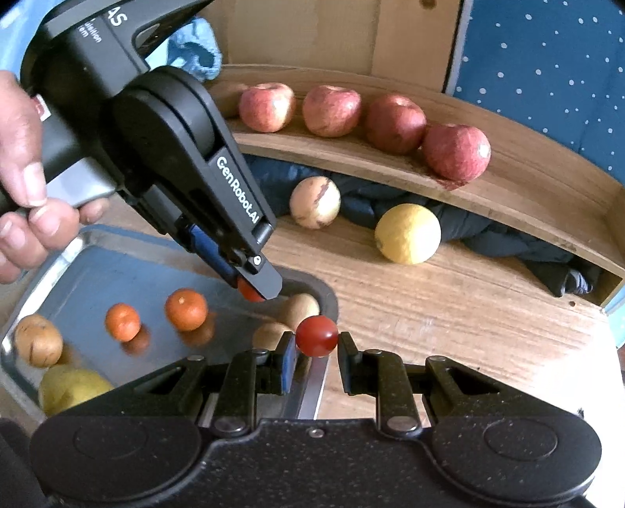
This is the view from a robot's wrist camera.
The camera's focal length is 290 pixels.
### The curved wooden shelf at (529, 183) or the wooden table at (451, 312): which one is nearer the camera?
The wooden table

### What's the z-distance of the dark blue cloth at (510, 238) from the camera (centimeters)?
Roughly 27.2 cm

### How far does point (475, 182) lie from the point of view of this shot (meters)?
Roughly 0.274 m

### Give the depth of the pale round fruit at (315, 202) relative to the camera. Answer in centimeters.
Roughly 27.3 cm

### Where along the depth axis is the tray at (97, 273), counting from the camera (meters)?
Roughly 0.240 m

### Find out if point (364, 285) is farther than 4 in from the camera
Yes

